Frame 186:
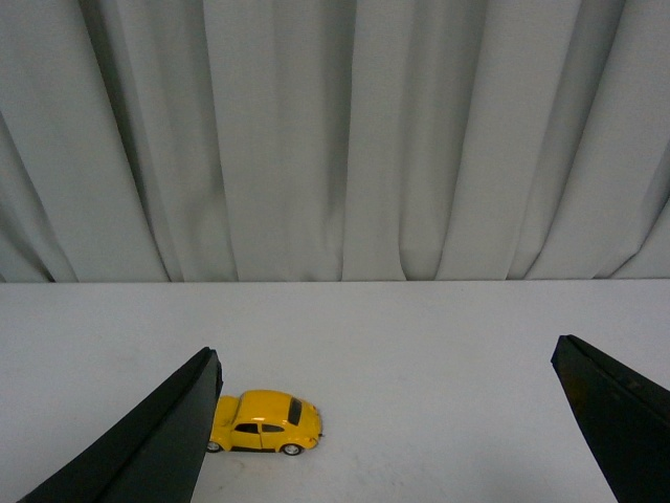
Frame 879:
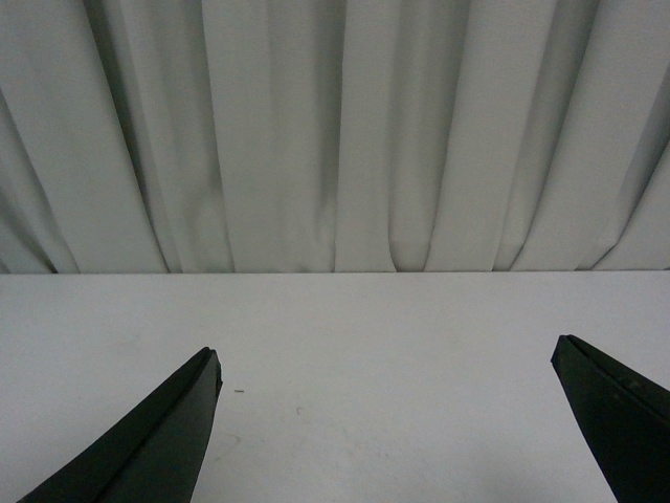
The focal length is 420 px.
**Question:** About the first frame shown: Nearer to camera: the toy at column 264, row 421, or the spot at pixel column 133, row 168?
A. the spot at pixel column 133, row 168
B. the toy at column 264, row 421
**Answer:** B

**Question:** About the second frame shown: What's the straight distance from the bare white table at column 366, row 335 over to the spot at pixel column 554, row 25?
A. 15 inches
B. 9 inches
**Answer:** A

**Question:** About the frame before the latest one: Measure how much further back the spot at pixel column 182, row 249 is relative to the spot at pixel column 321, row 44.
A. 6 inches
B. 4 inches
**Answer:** A

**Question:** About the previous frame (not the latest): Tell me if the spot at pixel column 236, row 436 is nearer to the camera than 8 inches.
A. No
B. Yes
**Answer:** A

